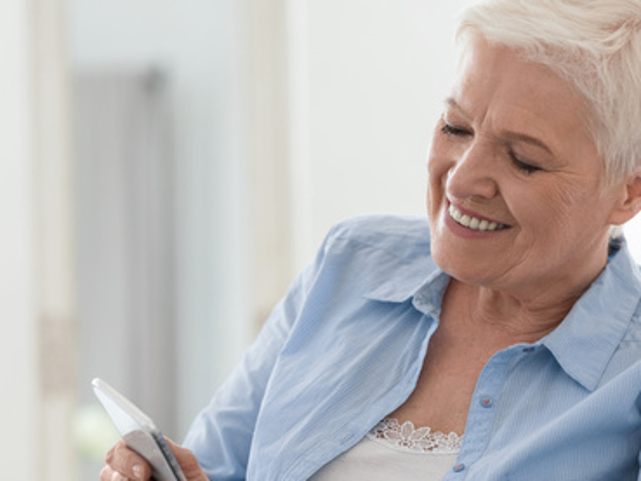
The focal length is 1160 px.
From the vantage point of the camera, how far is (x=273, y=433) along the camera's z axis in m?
1.20

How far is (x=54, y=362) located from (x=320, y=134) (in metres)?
1.00

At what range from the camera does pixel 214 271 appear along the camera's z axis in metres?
3.43

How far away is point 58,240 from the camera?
131 inches

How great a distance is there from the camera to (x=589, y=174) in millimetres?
1196

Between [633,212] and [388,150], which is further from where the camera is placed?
[388,150]

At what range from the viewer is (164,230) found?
11.2ft

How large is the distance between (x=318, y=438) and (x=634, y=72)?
48cm

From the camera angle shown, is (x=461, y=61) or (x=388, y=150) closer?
(x=461, y=61)

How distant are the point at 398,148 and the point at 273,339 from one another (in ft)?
6.67

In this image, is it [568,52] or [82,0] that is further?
[82,0]

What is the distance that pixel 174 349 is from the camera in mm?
3392

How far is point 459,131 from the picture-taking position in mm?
1236

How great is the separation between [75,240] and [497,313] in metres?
2.28

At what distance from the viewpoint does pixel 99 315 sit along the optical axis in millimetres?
3353

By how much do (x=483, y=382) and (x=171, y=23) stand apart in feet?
8.18

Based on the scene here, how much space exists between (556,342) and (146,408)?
93.3 inches

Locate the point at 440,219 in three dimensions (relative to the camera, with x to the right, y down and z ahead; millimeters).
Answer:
(126, -22, 1238)

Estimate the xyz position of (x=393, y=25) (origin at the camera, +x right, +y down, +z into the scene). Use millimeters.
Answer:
(203, -605, 3325)

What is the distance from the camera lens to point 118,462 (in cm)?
111

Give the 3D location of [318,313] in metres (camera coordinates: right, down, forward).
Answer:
(0.00, 0.08, 1.31)
